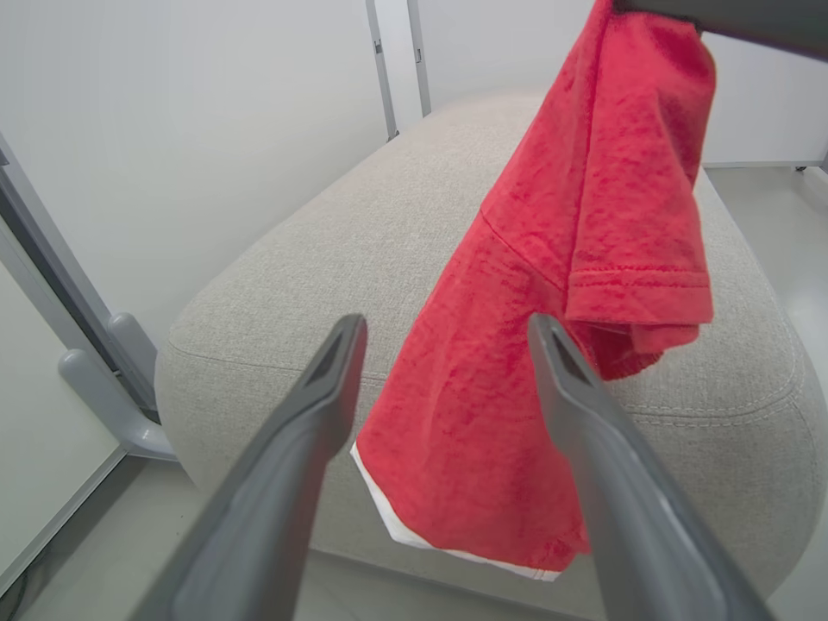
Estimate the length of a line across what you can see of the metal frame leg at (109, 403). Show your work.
Physical size ≈ 19.6 cm
Endpoints: (64, 354), (161, 459)
Size in pixels = sqrt((161 - 64)^2 + (459 - 354)^2) = 143 px
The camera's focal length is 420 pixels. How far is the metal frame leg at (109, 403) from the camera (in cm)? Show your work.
Depth = focal length * physical size / size in pixels = 420 * 19.6 / 143 = 57.6 cm
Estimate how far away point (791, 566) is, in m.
0.265
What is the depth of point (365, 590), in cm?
48.4
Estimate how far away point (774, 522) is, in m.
0.240
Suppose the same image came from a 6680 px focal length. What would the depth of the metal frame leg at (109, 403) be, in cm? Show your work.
Depth = focal length * physical size / size in pixels = 6680 * 19.6 / 143 = 915.6 cm
